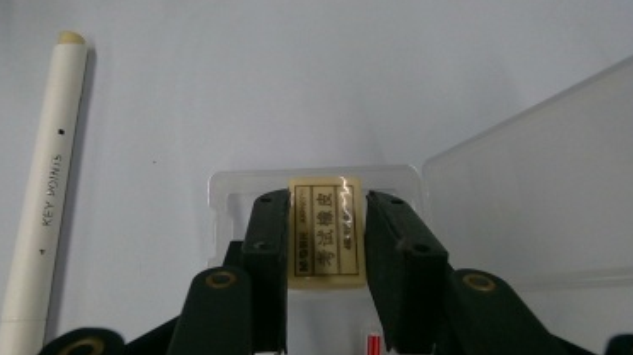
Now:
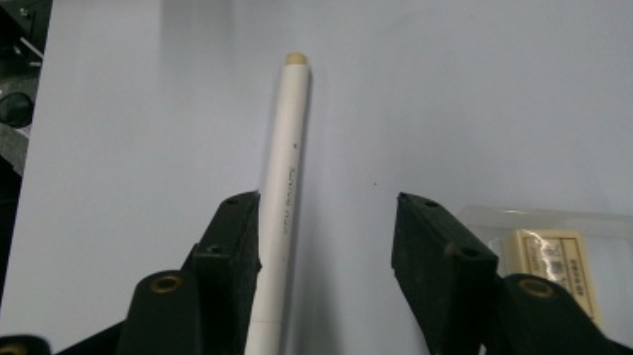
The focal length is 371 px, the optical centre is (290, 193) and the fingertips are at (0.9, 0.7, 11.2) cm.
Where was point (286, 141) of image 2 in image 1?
[50, 128]
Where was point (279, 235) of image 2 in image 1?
[36, 227]
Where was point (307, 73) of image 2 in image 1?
[83, 52]
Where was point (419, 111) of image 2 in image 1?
[205, 81]
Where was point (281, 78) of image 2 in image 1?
[51, 60]
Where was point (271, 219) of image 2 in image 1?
[29, 212]
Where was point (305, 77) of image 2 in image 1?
[80, 56]
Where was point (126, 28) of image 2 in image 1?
out of view
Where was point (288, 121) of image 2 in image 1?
[53, 105]
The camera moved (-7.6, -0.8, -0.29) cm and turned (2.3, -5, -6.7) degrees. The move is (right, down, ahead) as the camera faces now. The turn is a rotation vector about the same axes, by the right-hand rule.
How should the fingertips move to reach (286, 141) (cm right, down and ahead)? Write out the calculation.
Same point in image 1: (50, 128)
Lens distortion: small
Without the rotation = (50, 128) rotated by (-2.3, 5, 6.7) degrees = (103, 122)
Shift in x = 103 - 286 = -183 px
Pixels from centre = 103 - 290 = -187 px
Depth = (focal length × move right - pixels from centre × move ahead) / shift = (371 × (-7.6) - (-187) × (-0.29)) / (-183) = (-2819.6 - 54.23) / (-183) = -2873.83 / (-183) = 15.7 cm
Right of the camera = (x - centre x) × depth / focal length = (286 - 290) × 15.7 / 371 = -0.2 cm
Down from the camera = (y - centre y) × depth / focal length = (141 - 193) × 15.7 / 371 = -2.2 cm
Offset = (right, down, depth) - fingertips = (-0.2, -2.2, 15.7) - (0.9, 0.7, 11.2) = (-1.1, -2.9, 4.5) cm
Would the fingertips close on that exact spot? no
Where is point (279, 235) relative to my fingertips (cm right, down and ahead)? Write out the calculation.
Same point in image 1: (36, 227)
Lens distortion: small
Without the rotation = (36, 227) rotated by (-2.3, 5, 6.7) degrees = (77, 213)
Shift in x = 77 - 279 = -202 px
Pixels from centre = 77 - 290 = -213 px
Depth = (focal length × move right - pixels from centre × move ahead) / shift = (371 × (-7.6) - (-213) × (-0.29)) / (-202) = (-2819.6 - 61.77) / (-202) = -2881.37 / (-202) = 14.3 cm
Right of the camera = (x - centre x) × depth / focal length = (279 - 290) × 14.3 / 371 = -0.4 cm
Down from the camera = (y - centre y) × depth / focal length = (235 - 193) × 14.3 / 371 = 1.6 cm
Offset = (right, down, depth) - fingertips = (-0.4, 1.6, 14.3) - (0.9, 0.7, 11.2) = (-1.3, 0.9, 3.1) cm
Would the fingertips close on that exact spot? no
